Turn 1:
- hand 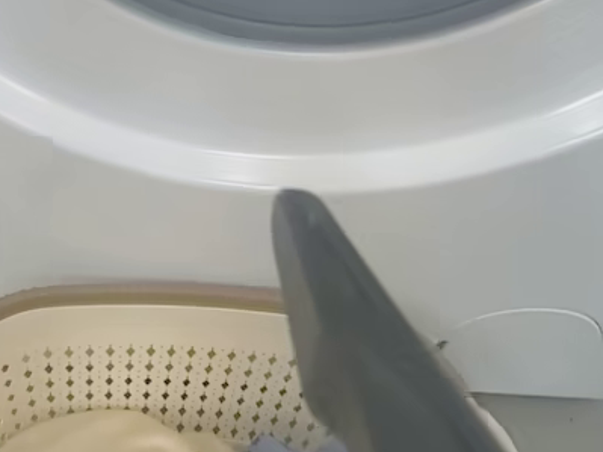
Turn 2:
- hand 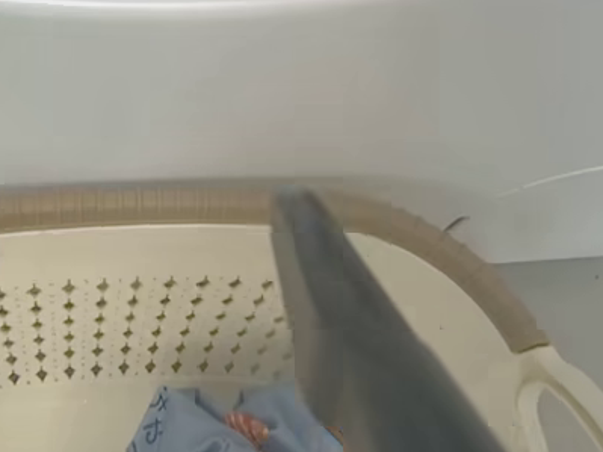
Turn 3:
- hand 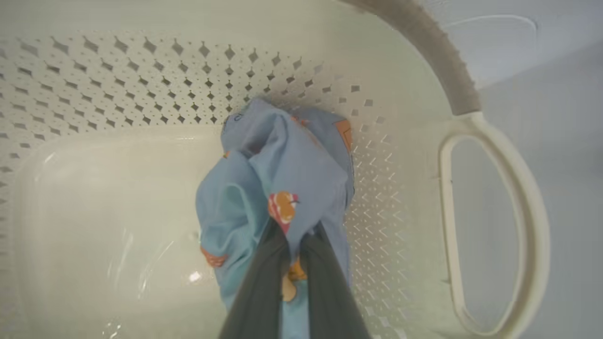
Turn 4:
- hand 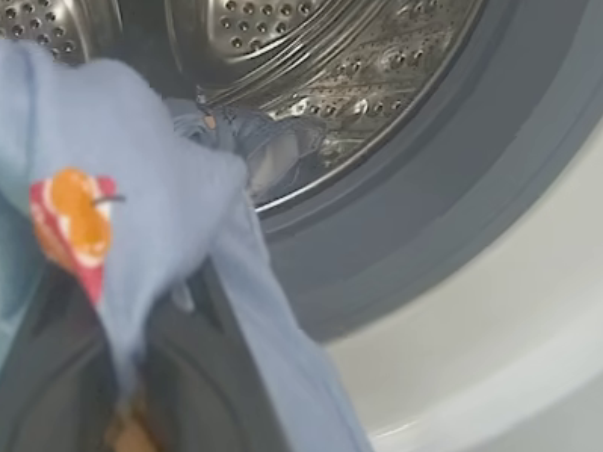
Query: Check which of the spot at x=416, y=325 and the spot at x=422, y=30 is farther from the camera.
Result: The spot at x=422, y=30.
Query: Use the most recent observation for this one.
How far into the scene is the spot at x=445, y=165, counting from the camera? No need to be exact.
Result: 31 centimetres.
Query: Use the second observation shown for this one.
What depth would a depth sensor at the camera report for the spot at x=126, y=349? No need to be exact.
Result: 32 centimetres.
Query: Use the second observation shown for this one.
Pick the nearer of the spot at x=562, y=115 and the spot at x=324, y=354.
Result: The spot at x=324, y=354.
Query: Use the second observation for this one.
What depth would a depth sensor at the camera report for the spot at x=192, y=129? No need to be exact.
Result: 22 centimetres.
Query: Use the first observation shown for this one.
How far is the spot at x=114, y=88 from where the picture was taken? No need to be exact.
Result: 33 centimetres.
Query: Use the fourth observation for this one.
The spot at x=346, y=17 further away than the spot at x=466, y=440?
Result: Yes.
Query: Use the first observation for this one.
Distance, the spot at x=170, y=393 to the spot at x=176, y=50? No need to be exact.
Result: 24 centimetres.
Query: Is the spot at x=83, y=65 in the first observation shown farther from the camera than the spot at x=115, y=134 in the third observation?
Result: Yes.
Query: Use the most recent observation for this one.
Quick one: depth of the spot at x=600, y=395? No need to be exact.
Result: 35 centimetres.
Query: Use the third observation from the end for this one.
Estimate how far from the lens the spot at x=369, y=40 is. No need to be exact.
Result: 19 centimetres.
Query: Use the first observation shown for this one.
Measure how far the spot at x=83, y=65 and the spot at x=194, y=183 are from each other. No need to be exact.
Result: 8 centimetres.
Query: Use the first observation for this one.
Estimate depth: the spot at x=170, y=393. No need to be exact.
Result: 48 centimetres.
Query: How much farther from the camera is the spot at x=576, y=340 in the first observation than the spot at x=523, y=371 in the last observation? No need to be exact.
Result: 17 centimetres.
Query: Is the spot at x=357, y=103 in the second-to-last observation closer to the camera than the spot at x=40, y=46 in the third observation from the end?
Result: Yes.
